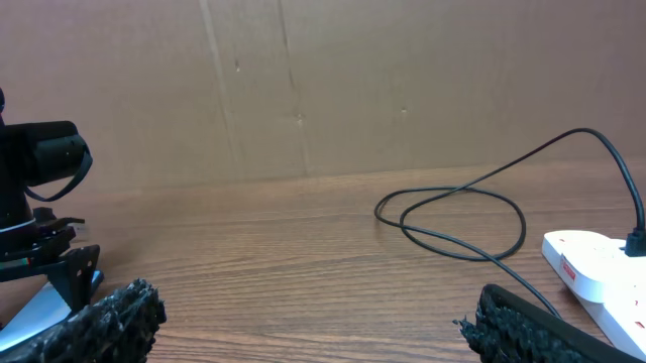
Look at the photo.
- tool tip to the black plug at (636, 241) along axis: 153 millimetres
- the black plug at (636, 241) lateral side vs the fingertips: right
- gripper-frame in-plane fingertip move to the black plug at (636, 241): right 260 millimetres, then down 86 millimetres
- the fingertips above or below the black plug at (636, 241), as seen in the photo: below
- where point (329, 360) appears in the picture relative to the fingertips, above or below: below
